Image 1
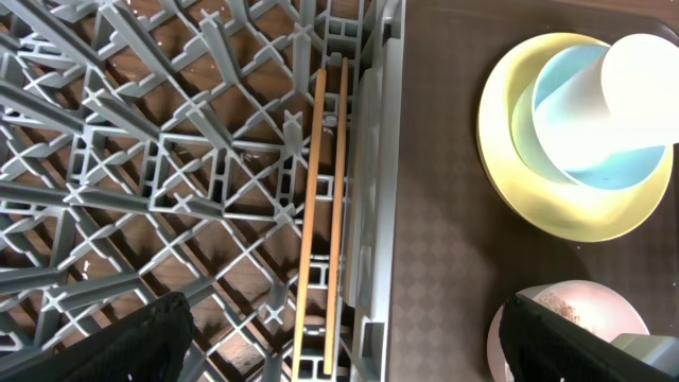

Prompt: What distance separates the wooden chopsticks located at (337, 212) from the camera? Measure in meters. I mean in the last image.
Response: Approximately 0.262 m.

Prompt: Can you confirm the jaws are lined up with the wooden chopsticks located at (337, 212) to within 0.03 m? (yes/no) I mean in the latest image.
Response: No.

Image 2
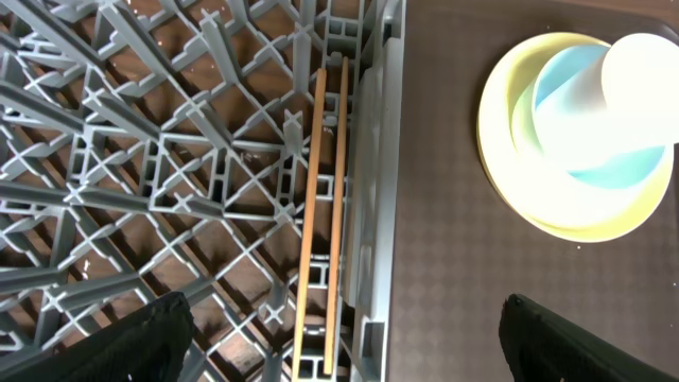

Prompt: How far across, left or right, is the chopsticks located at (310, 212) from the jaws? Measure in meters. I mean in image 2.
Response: 0.024 m left.

